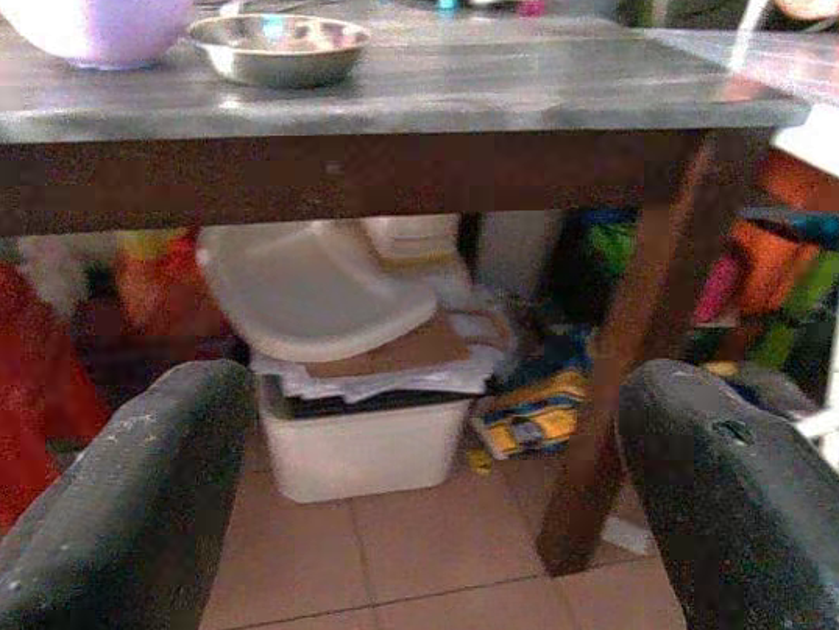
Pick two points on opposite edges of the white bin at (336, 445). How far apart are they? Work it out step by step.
Real span: about 32.0 cm
Edge pixels: (265, 437), (453, 459)
Apparent span = sqrt((453 - 265)^2 + (459 - 437)^2) = 189 px
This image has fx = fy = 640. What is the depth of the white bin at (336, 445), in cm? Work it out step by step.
Depth = focal length * real span / apparent span = 640 * 32.0 / 189 = 108.4 cm
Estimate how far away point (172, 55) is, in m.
0.508
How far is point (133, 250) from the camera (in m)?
0.998
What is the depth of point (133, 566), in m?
0.061
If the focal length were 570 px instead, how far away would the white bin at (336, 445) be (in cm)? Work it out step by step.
Depth = focal length * real span / apparent span = 570 * 32.0 / 189 = 96.5 cm
